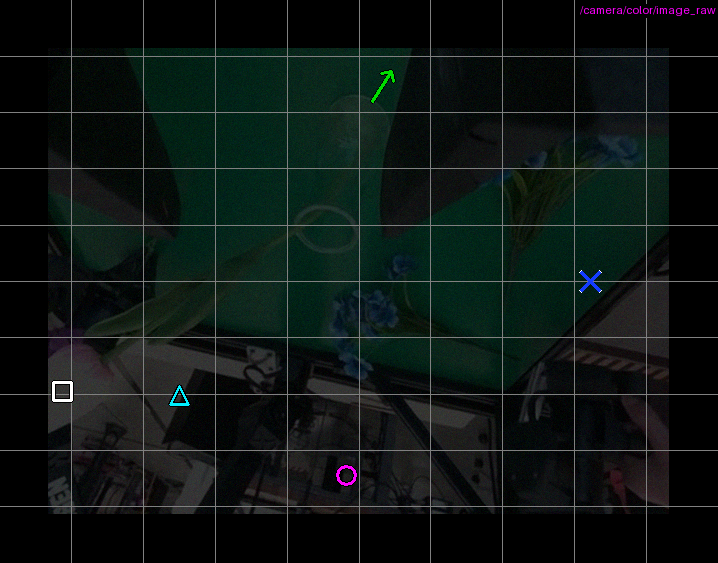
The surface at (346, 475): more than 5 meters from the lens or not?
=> No
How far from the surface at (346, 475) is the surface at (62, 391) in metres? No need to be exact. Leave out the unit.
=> 3.36
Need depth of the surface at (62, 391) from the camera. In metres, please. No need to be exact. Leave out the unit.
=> 0.19
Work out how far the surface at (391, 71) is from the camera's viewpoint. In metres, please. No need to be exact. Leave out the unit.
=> 0.34
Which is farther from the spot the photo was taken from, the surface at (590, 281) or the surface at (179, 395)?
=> surface at (179, 395)
